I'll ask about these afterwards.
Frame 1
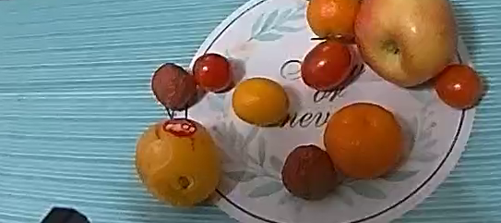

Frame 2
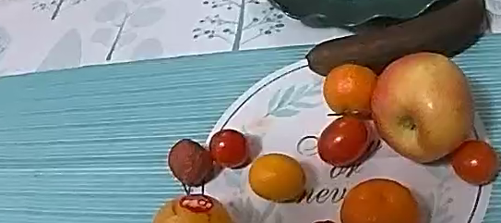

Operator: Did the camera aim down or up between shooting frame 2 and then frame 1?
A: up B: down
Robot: B
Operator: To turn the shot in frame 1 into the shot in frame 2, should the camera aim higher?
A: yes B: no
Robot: A
